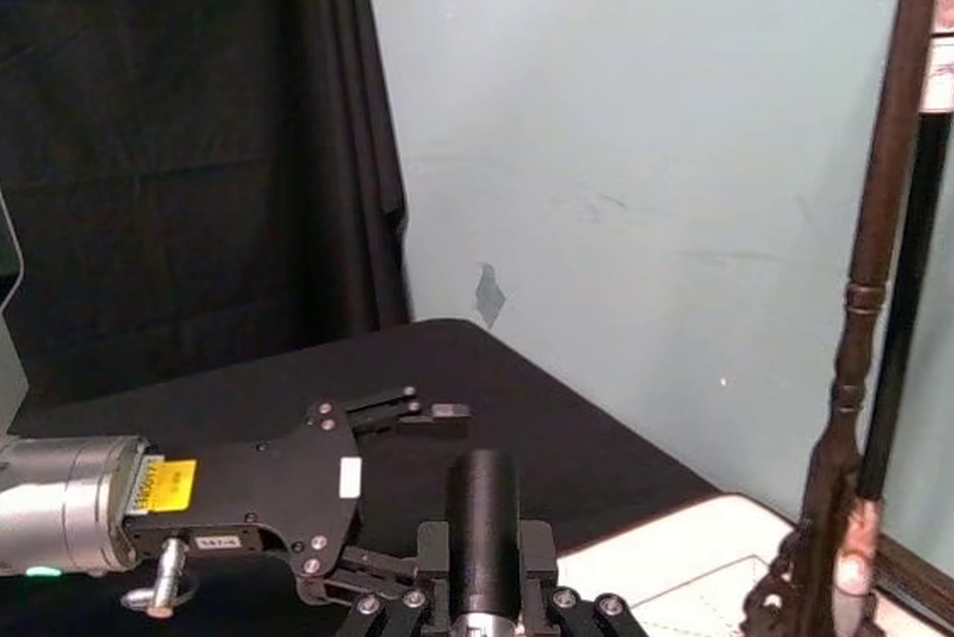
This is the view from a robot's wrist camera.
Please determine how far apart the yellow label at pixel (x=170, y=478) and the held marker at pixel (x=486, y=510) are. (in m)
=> Approximately 0.184 metres.
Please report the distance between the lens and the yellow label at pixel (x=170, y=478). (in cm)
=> Maybe 28.2 centimetres.
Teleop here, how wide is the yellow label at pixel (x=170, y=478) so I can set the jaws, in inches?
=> Best guess: 0.9 inches.
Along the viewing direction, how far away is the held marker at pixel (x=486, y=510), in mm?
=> That's 152 millimetres.
